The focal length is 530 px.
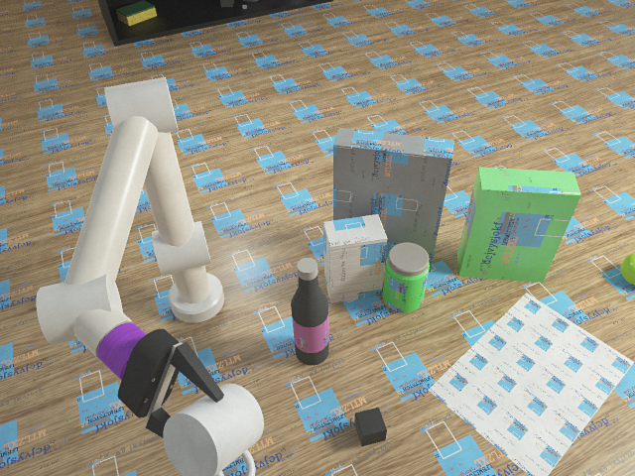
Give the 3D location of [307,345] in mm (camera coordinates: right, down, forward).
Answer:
(-17, 179, 885)

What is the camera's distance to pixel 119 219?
0.707m

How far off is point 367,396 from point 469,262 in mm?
333

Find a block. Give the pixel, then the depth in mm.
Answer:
[370, 426], 810 mm

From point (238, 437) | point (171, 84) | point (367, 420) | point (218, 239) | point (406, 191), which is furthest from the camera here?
point (171, 84)

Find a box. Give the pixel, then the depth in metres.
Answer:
(393,182), 0.929 metres

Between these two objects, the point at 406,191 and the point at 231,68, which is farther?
the point at 231,68

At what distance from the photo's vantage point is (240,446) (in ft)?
1.926

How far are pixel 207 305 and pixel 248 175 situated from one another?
424 millimetres

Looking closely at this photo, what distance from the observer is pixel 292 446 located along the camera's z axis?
0.830m

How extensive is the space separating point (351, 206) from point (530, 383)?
1.417 ft

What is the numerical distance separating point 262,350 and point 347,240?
0.821 ft

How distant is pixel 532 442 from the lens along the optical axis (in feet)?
2.708

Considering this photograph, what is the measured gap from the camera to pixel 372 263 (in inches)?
37.74

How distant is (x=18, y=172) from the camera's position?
1.329 m

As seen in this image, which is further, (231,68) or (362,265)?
(231,68)

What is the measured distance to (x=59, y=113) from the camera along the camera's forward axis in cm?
151.1

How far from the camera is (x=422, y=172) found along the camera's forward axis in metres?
0.898

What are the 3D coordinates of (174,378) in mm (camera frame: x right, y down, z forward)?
(-177, 173, 658)
